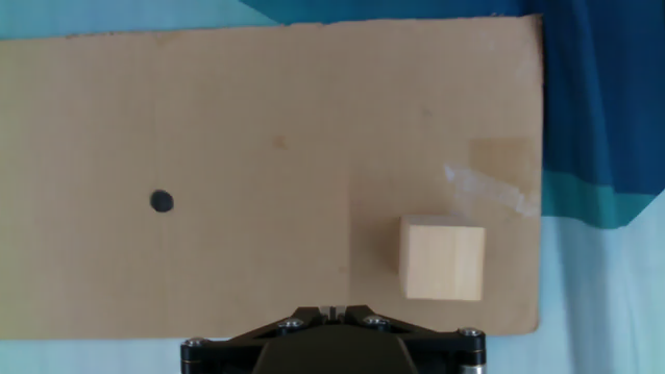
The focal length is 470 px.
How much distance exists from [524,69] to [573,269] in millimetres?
190

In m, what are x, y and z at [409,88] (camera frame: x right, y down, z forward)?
(0.070, -0.090, 0.431)

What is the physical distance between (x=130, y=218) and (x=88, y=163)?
2.54 inches

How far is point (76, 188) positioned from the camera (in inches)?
17.57

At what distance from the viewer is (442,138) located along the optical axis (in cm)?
43.3

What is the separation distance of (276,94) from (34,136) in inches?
9.06

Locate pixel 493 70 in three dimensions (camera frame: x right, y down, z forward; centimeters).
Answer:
(14.6, -10.6, 42.8)

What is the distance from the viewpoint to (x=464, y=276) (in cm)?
38.0

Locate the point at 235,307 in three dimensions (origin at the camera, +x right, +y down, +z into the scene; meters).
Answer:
(-0.093, 0.116, 0.451)

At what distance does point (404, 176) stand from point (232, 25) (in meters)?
0.211

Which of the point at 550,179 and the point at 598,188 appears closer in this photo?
the point at 598,188

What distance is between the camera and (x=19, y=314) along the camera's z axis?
18.07 inches

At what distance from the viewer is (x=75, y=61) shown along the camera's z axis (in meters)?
0.440

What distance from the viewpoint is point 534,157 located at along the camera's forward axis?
43.2cm

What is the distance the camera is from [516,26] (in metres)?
0.426

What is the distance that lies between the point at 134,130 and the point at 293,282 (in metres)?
0.205

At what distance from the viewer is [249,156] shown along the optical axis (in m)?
0.439

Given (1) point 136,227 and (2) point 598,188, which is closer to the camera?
(2) point 598,188

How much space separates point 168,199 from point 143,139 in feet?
0.198

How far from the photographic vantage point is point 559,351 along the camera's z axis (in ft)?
1.473

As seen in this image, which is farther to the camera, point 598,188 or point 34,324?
point 34,324
